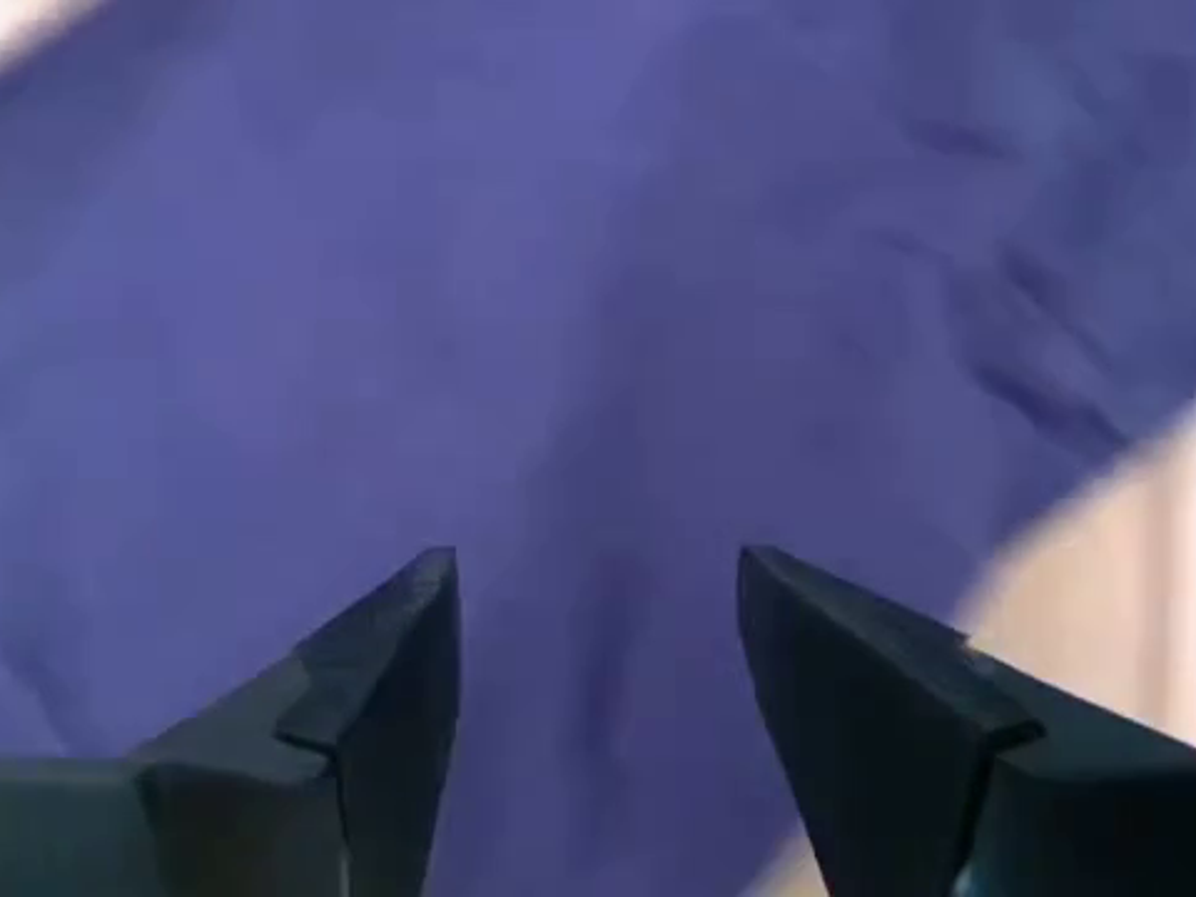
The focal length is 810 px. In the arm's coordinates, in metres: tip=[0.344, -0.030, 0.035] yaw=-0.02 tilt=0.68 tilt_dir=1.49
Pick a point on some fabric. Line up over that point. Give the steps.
Fabric: at (596, 287)
Going straight down, the gripper lands at: (567, 633)
Error right in the image ≈ 0.008 m
Error up in the image ≈ 0.072 m
Image right, in the arm's axes = (cos(yaw), sin(yaw)) = (cos(-0.02), sin(-0.02)) = (1.000, -0.020)
Image up, in the arm's axes = (-sin(yaw), cos(yaw)) = (0.020, 1.000)
Move = error right * image right + error up * image up = 0.008 * (1.000, -0.020) + 0.072 * (0.020, 1.000) = (0.009, 0.072) m
Goal = tip + move = (0.344, -0.030) + (0.009, 0.072) = (0.353, 0.042) m
Distance to move = sqrt(0.009^2 + 0.072^2) = 0.073 m
Already lined up (within 0.02 m)? 0.073 >= 0.02, so no
